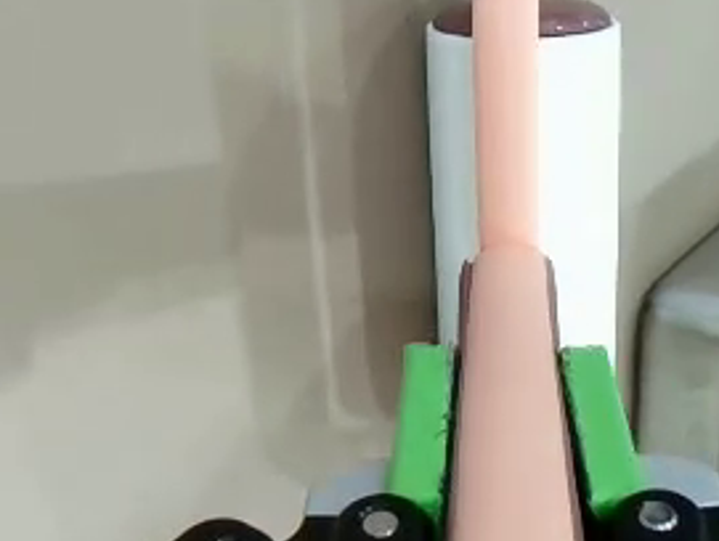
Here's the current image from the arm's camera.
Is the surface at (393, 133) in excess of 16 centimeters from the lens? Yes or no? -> yes
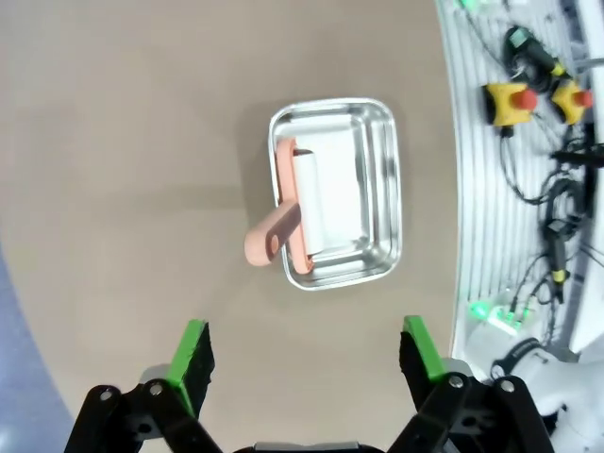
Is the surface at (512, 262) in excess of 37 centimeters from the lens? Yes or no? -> yes
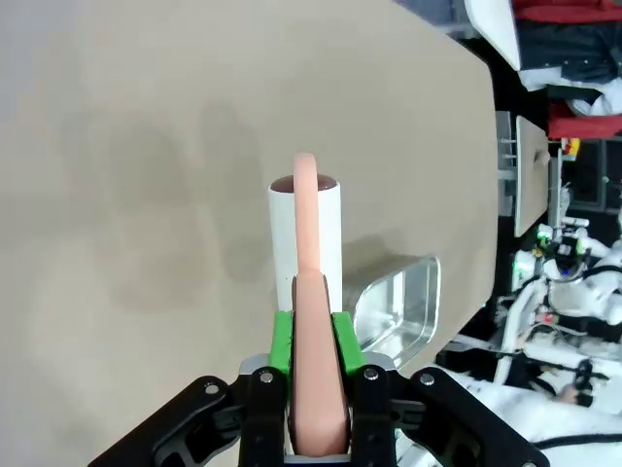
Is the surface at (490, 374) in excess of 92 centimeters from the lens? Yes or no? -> yes
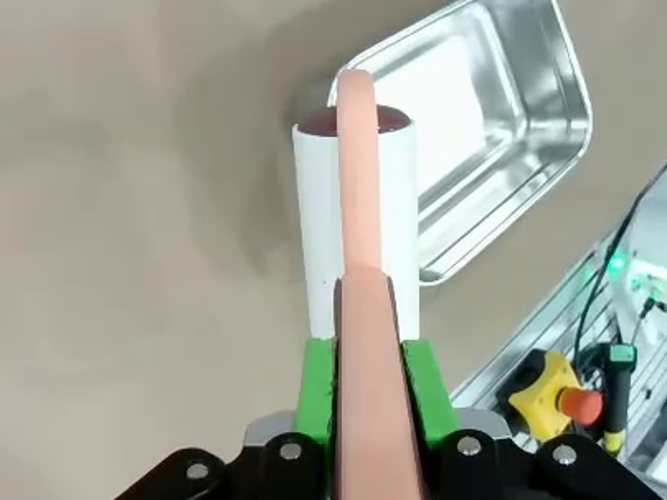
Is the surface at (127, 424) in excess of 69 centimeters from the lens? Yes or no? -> no
